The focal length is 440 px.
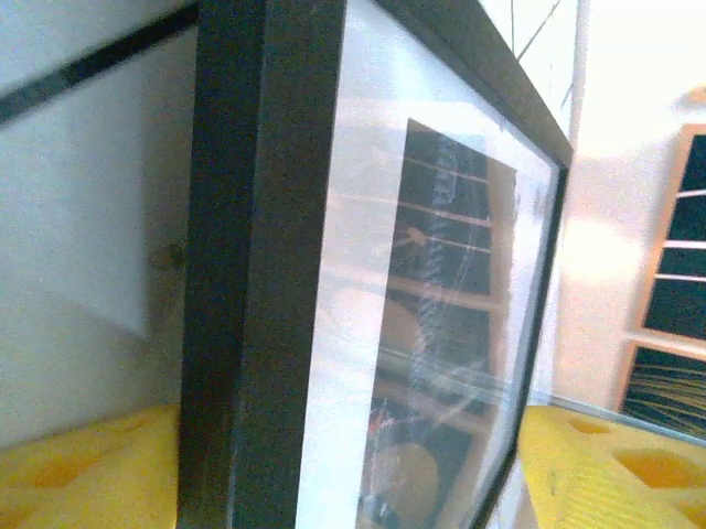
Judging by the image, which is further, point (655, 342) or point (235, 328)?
point (655, 342)

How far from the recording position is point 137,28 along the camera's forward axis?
0.256 feet

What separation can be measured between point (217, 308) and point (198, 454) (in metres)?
0.030

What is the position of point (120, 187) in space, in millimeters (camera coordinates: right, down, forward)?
(-43, -15, 80)

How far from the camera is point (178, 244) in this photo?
9.3 centimetres

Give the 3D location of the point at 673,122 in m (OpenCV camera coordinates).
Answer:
(0.318, -0.142, 0.425)

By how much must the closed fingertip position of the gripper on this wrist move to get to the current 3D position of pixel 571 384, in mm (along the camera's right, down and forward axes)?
(403, 180, 698)

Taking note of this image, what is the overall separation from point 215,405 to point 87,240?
3.7 centimetres

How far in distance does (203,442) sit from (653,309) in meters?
0.673

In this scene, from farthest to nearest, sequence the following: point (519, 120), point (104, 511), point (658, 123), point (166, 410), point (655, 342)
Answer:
1. point (655, 342)
2. point (658, 123)
3. point (519, 120)
4. point (166, 410)
5. point (104, 511)

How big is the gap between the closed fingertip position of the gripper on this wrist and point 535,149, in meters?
0.285

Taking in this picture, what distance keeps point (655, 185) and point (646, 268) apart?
127 millimetres

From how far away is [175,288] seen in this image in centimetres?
9.4

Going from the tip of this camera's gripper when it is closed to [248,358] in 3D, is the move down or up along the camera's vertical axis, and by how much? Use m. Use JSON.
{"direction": "up", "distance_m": 0.019}

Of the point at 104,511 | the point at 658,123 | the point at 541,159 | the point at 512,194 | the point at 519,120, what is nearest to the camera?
the point at 104,511

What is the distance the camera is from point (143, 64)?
0.080 metres

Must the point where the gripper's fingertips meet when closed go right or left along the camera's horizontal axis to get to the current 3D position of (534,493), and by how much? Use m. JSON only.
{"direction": "right", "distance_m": 0.037}

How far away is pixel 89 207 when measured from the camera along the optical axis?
76 millimetres

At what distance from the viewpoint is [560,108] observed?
1.361 ft

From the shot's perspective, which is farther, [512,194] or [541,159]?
[541,159]

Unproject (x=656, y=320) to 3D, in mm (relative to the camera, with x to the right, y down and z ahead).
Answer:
(424, 74, 598)

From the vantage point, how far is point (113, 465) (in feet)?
0.219

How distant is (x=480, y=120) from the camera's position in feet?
0.687

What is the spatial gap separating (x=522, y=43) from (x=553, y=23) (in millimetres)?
87

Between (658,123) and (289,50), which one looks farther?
(658,123)

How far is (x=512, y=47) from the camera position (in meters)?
0.260

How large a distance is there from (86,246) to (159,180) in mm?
19
